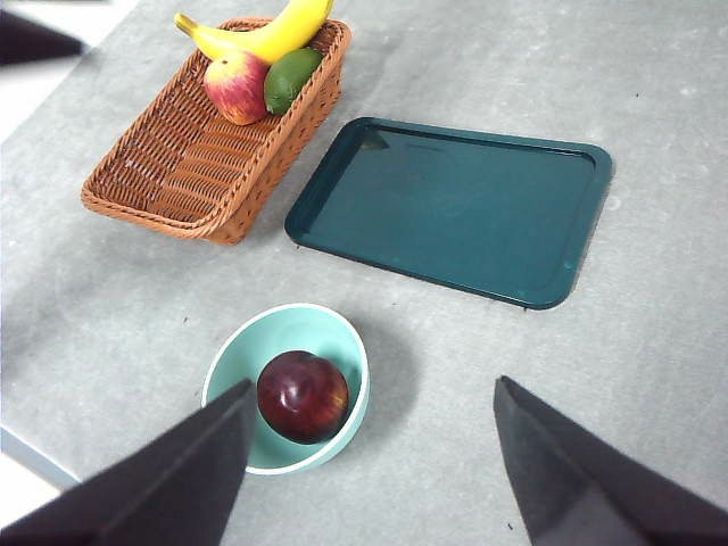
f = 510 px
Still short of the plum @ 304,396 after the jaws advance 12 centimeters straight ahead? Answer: Yep.
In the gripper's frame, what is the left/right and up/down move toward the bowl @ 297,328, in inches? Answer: 2.3 inches to the left / 4.4 inches down.
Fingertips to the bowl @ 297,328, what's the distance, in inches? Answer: 11.1 inches.
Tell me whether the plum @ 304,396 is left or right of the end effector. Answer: Left.
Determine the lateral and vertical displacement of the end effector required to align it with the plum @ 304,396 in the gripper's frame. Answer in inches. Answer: 1.8 inches to the left / 5.0 inches down.
